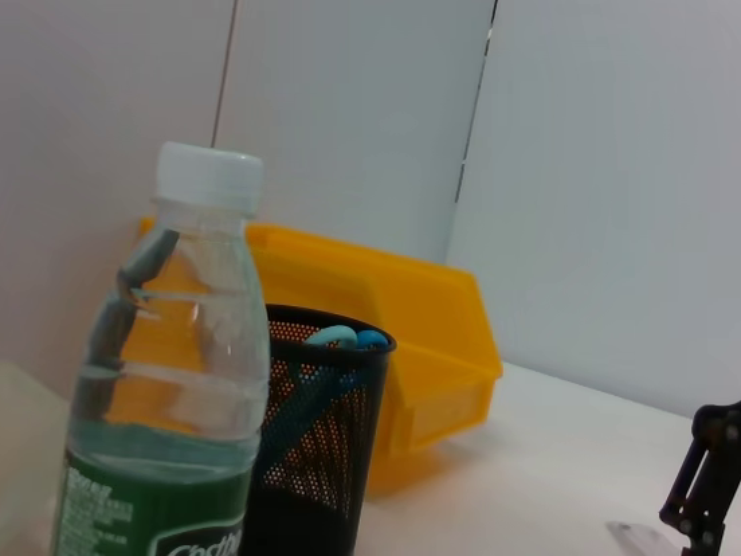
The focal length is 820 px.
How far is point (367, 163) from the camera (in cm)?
75.9
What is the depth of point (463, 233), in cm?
92.0
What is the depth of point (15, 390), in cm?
38.1
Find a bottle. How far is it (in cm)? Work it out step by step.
Pixel: (171, 395)
Opposite edges: (88, 344), (268, 375)
Span in pixels = √((268 - 88)² + (375 - 344)²) = 183 px
True span ≈ 5.5 cm
Depth = focal length × true span / span in pixels = 820 × 5.5 / 183 = 24.6 cm
